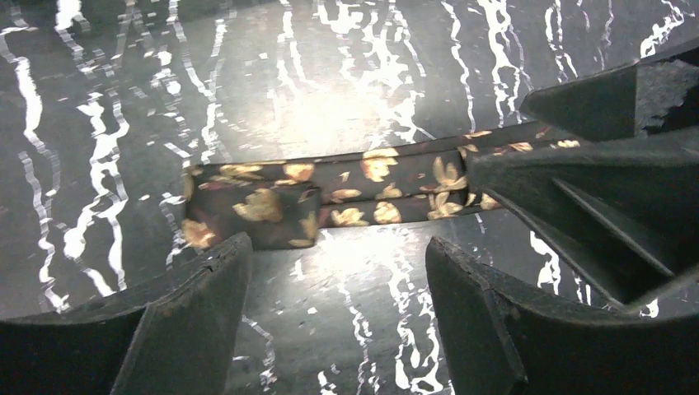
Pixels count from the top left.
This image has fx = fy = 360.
What depth does the camera see pixel (583, 298) at in cm?
=> 32.9
Pixel (269, 141) and pixel (583, 298): distance in cm?
=> 31.7
Not the pixel distance, the real one: how far is pixel (69, 160) from pixel (223, 183) in cm?
=> 12.3
So how far away from us is pixel (269, 141) in this picture in cm?
=> 27.0
